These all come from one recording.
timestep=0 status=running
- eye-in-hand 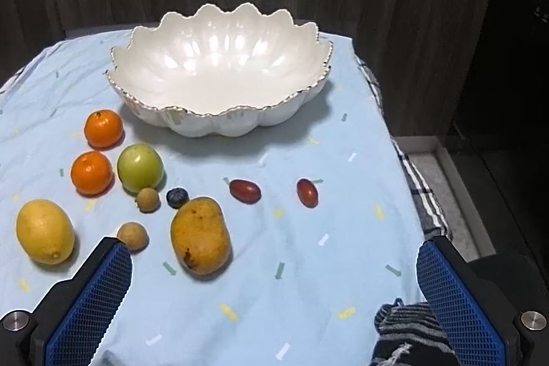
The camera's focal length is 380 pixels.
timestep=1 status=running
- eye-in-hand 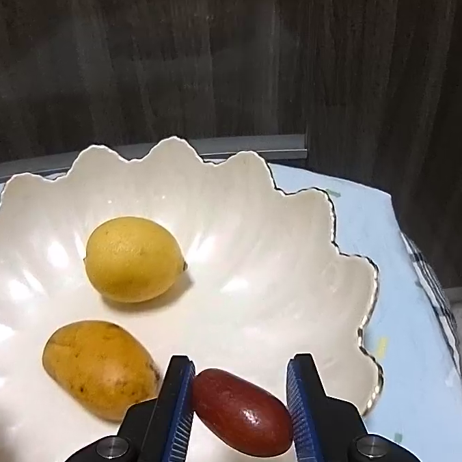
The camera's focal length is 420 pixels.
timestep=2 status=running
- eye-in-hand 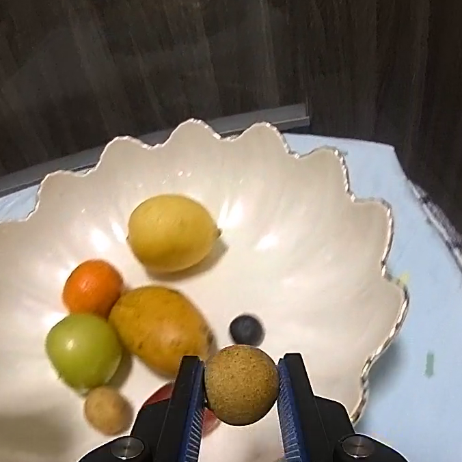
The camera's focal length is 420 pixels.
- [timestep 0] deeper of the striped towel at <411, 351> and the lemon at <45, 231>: the lemon
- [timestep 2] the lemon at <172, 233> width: 2.3 inches
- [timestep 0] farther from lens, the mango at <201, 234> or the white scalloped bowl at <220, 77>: the white scalloped bowl
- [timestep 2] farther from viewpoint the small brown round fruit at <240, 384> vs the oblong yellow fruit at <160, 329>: the oblong yellow fruit
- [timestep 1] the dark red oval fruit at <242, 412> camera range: 4.1 inches
